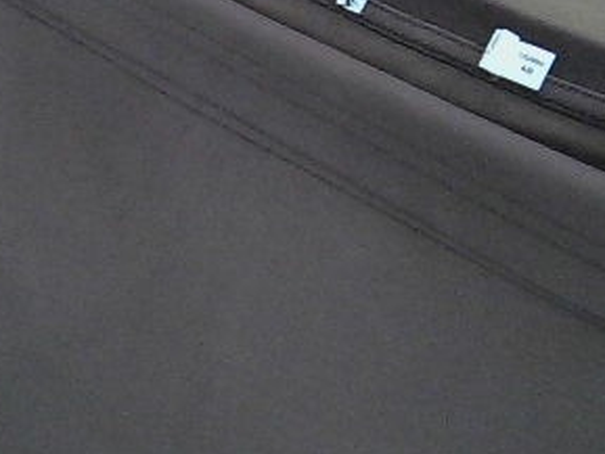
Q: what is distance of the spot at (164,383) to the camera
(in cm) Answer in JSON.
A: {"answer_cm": 34.1}
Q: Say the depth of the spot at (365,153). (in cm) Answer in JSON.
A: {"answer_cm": 30.8}
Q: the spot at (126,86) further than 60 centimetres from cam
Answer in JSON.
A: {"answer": false}
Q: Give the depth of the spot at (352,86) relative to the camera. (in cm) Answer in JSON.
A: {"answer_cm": 30.4}
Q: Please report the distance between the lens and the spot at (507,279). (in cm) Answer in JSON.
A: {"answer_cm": 30.4}
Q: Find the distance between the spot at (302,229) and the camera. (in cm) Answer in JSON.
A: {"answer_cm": 32.0}
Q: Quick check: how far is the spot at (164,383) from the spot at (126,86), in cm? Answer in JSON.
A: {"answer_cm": 10.4}
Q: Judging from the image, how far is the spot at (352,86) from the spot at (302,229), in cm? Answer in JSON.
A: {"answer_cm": 5.0}
